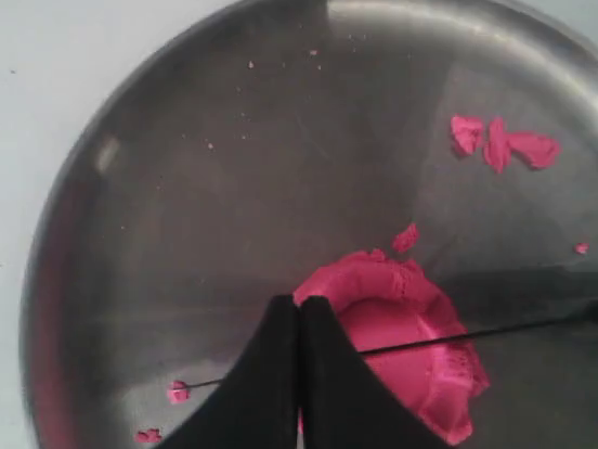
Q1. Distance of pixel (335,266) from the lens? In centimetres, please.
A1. I'd say 19.5 cm.

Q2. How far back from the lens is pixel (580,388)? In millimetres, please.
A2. It's roughly 212 mm from the lens.

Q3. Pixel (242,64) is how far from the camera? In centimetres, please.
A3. 21.2 cm, roughly.

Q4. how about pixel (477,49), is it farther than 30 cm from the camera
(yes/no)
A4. no

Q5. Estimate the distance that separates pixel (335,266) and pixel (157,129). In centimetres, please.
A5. Just about 8.6 cm.

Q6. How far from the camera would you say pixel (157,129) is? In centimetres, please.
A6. The depth is 20.4 cm.

